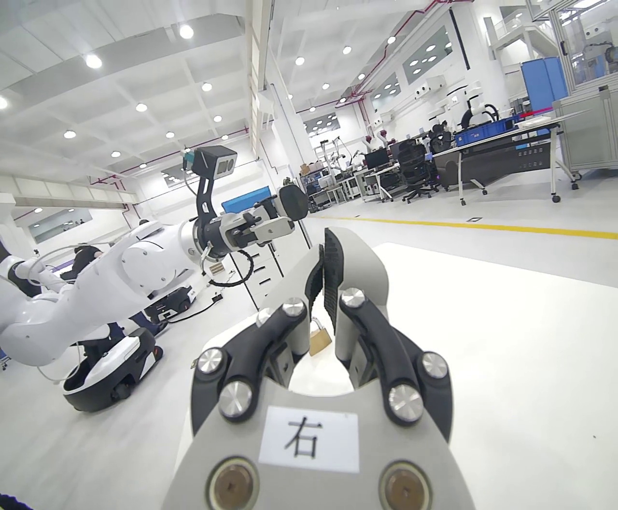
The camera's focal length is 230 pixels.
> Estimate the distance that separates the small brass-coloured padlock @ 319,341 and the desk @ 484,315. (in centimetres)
~24.8 cm
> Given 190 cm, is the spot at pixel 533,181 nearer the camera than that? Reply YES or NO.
NO.
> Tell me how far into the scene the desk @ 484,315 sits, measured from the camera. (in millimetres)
It's about 319 mm away.
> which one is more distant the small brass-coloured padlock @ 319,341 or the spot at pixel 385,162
My answer is the spot at pixel 385,162.
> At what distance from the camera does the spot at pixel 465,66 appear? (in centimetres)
Somewhere near 474.1 cm.
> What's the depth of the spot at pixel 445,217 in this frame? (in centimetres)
About 281.0 cm from the camera.
